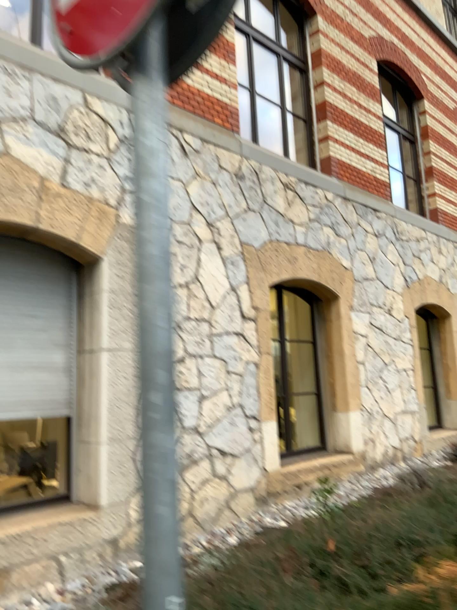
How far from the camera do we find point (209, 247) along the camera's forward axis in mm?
4695

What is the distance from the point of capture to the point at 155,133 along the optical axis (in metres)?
1.11

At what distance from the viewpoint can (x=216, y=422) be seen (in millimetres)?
4492

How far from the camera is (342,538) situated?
3039 mm

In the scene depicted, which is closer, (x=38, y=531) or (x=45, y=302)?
(x=38, y=531)

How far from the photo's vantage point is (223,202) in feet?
16.4

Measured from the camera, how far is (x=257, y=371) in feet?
16.2

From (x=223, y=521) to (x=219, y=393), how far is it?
1.07 m

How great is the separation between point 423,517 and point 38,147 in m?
3.55

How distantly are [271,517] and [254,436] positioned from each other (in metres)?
0.72

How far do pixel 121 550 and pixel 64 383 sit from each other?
127cm

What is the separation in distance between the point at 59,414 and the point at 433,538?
8.70 feet

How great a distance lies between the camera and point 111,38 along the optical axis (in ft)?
3.54

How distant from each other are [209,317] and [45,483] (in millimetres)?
1862

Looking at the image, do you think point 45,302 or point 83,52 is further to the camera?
point 45,302

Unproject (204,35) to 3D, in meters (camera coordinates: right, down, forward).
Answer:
(-0.05, -0.62, 1.20)

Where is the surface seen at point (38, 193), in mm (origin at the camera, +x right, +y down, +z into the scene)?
(-1340, -745, 3609)

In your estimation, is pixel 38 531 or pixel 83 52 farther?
pixel 38 531

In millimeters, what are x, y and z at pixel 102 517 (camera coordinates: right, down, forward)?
(-861, 1503, 3512)

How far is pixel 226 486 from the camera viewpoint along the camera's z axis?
4.47 m

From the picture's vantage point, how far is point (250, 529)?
14.0 ft

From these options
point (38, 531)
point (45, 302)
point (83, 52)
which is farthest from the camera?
point (45, 302)

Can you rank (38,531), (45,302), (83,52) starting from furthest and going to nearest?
(45,302) > (38,531) > (83,52)
